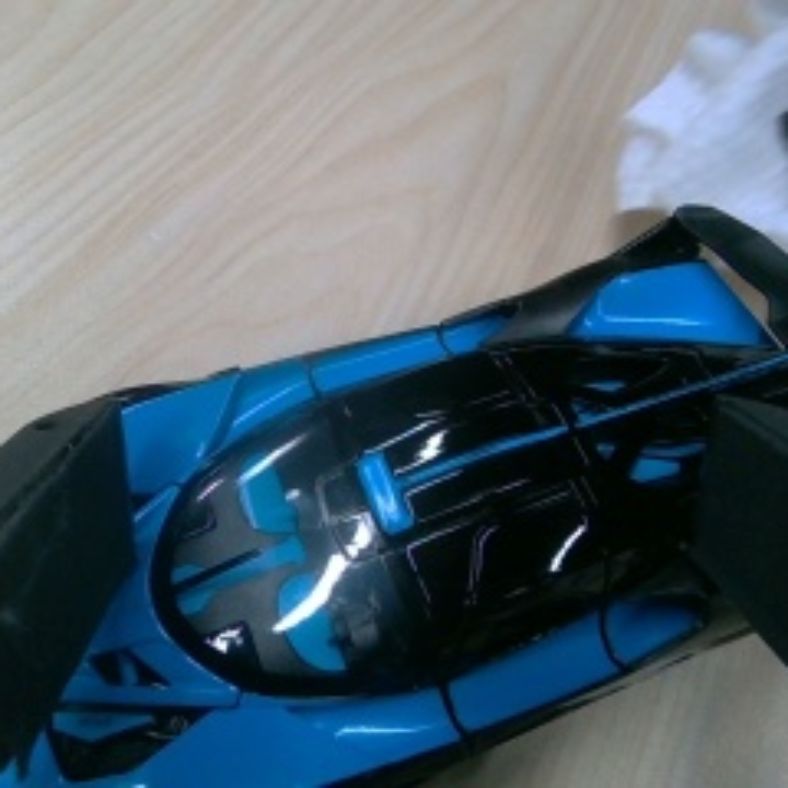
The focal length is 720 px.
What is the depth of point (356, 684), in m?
0.080
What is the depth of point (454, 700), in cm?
8.0
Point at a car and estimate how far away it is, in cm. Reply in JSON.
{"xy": [415, 576], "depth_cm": 8.0}
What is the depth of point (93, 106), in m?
0.186
